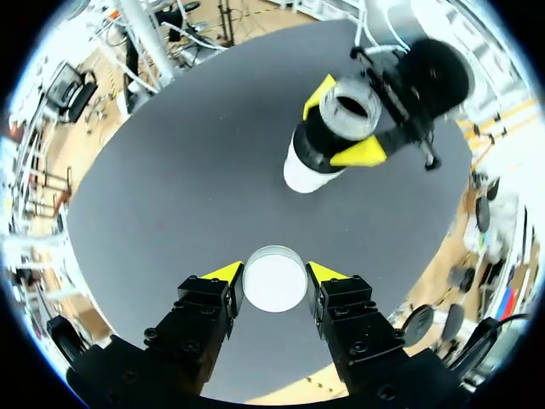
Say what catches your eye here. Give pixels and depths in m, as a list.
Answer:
- bottle (332, 141): 0.120 m
- cap (274, 278): 0.093 m

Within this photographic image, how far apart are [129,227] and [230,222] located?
21.5 centimetres

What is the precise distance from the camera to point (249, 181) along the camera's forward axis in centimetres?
27.8

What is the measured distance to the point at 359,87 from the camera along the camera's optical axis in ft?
0.284

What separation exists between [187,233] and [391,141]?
29.5 centimetres

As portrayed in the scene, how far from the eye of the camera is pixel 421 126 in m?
0.108

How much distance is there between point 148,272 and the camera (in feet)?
0.819

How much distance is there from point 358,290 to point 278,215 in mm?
208

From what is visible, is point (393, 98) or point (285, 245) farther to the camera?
point (285, 245)

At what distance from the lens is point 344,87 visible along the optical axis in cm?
8.8

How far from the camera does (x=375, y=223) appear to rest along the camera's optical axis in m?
0.277

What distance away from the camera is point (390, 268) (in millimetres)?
267

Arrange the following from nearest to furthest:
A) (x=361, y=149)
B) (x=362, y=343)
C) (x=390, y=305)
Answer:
(x=362, y=343)
(x=361, y=149)
(x=390, y=305)

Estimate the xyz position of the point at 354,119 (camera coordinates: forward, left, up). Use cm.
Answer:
(8.7, -4.4, 4.5)

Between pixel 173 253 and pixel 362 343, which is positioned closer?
pixel 362 343

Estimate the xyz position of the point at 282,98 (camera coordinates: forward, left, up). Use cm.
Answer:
(30.1, -1.2, 19.3)

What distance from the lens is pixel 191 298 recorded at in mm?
69

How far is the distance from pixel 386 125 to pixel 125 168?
0.556 m
